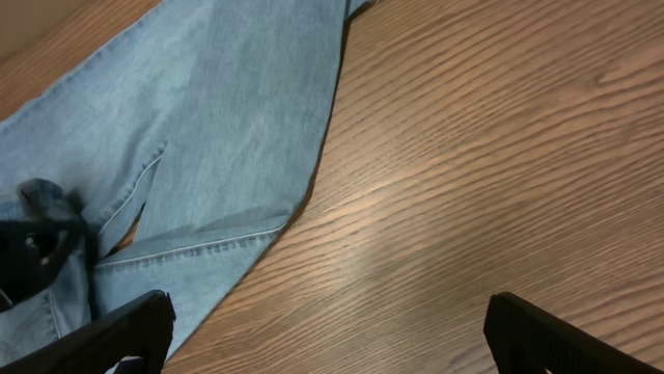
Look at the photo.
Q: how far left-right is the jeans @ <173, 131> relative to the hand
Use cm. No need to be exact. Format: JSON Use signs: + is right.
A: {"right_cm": -18}
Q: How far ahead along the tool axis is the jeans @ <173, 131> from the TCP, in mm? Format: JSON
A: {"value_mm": 298}
